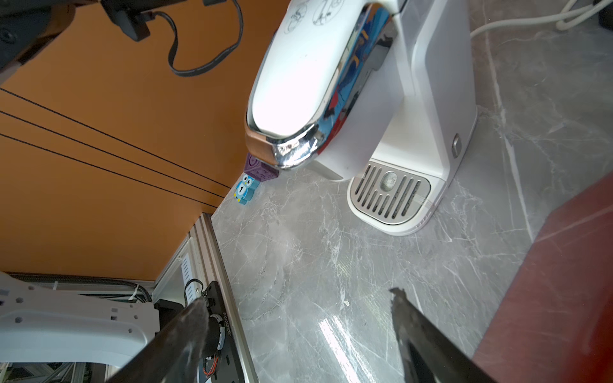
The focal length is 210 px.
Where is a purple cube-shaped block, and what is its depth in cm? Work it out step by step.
Location: (260, 170)
Edges: (246, 162), (273, 178)
Size in pixels = √((273 − 246)² + (178 − 162)²) = 31 px
Physical size ≈ 6.8 cm
Distance = focal length × physical size / size in pixels = 210 × 6.8 / 31 = 46.1 cm
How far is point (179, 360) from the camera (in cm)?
7.2
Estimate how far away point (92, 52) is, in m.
0.37
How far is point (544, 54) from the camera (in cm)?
25.8
